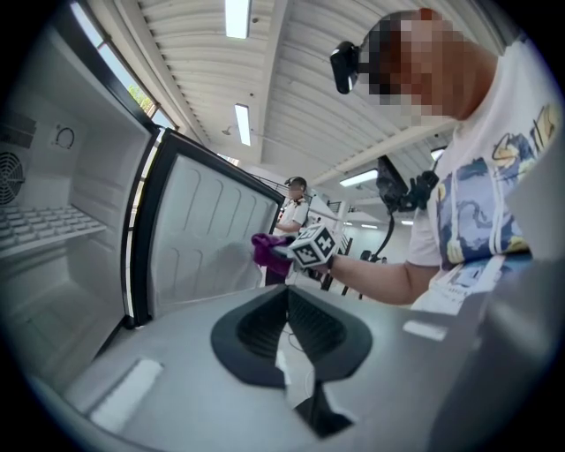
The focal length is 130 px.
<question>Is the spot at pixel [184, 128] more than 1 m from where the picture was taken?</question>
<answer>Yes.</answer>
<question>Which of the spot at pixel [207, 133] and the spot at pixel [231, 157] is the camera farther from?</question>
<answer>It's the spot at pixel [231, 157].</answer>
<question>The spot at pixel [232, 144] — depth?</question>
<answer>Depth: 3.30 m.</answer>
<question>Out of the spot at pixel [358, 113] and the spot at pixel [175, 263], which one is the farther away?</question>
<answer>The spot at pixel [358, 113] sits farther back.</answer>
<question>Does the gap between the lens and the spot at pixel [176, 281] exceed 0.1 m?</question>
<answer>Yes.</answer>
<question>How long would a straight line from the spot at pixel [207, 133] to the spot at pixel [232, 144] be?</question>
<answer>Best guess: 0.78 m.</answer>
